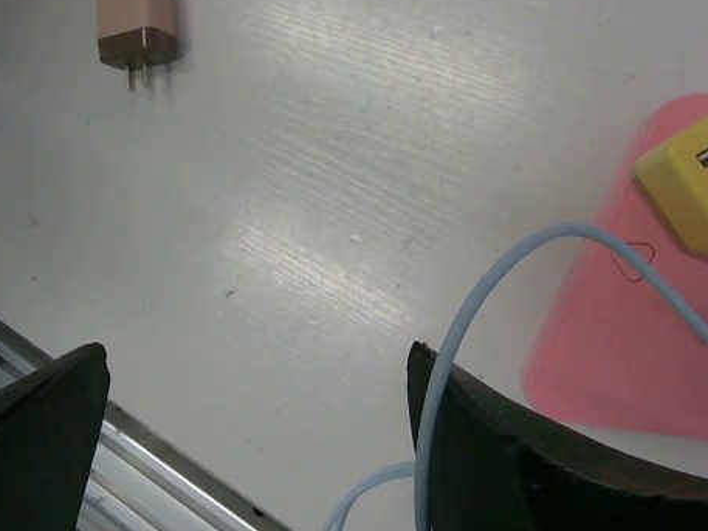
Determine the axial distance between the fingertips and the yellow plug. About 2.4 in.
Sideways, where's the yellow plug compared to the fingertips? Right 5.3 in.
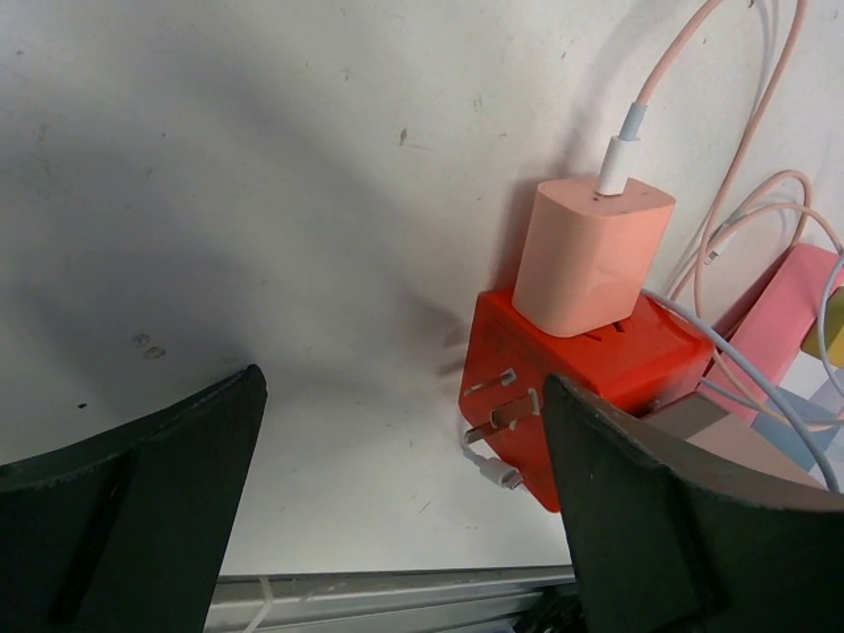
Determine the axial distance between the fingertips and the orange adapter at 642,361. About 0.4 in.
Sideways, where's the orange adapter at 642,361 compared to the fingertips? Right 2.9 in.
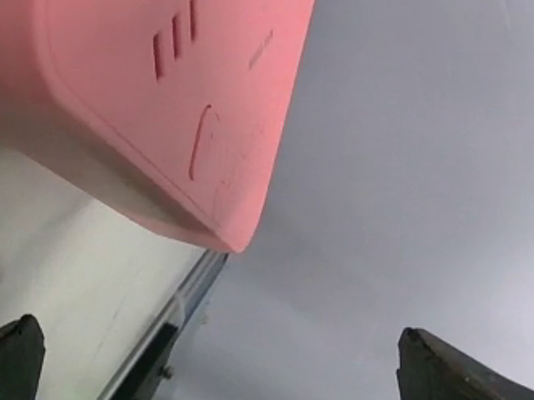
Sideways, where's the pink power strip compared to the fingertips? Left 0.4 in.
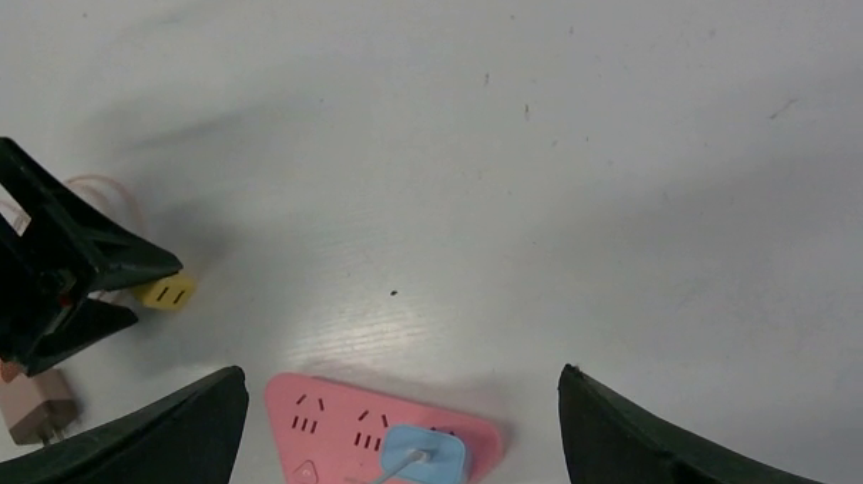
Sideways, where's the yellow plug at 168,293 compared to the fingertips? Left 6.7 in.
